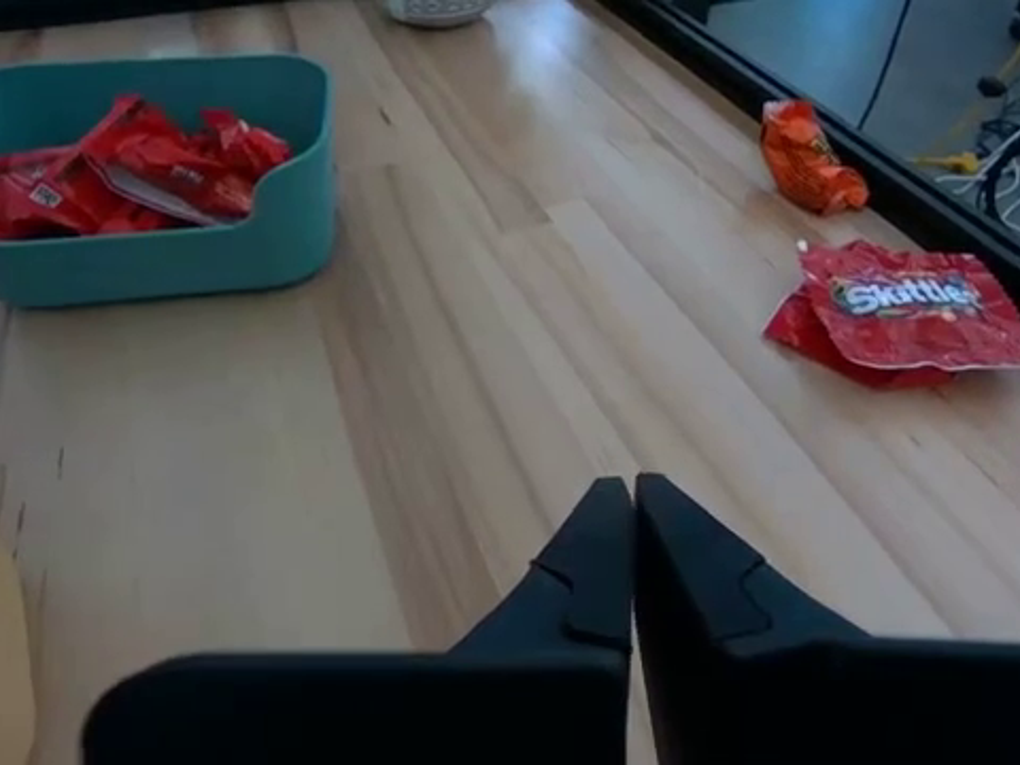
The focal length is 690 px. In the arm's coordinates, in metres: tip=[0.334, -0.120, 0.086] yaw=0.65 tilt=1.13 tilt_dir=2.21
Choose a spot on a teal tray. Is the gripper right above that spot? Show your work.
Teal tray: pixel (179, 234)
Where the gripper would land: (581, 717)
Offset right in the picture: about -0.146 m
Offset up in the picture: about 0.154 m
Picture right, in the arm's axes = (cos(yaw), sin(yaw)) = (cos(0.65), sin(0.65)) = (0.796, 0.605)
Picture up, in the arm's axes = (-sin(yaw), cos(yaw)) = (-0.605, 0.796)
Move = offset right * picture right + offset up * picture up = -0.146 * (0.796, 0.605) + 0.154 * (-0.605, 0.796) = (-0.209, 0.034) m
Goal = tip + move = (0.334, -0.120) + (-0.209, 0.034) = (0.125, -0.086) m
Distance to move = sqrt((-0.209)^2 + 0.034^2) = 0.212 m
Lined up (within 0.02 m)? 0.212 >= 0.02, so no
